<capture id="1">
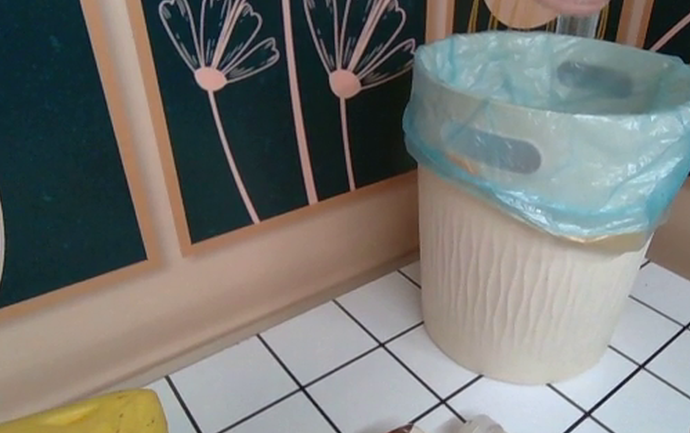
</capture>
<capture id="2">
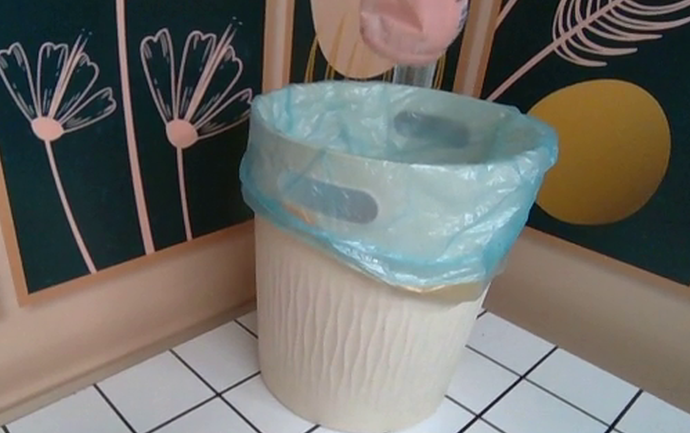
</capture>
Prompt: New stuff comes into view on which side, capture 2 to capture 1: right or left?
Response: left

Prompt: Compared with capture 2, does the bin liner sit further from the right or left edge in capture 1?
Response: left

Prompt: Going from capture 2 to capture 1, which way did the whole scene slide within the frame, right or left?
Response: right

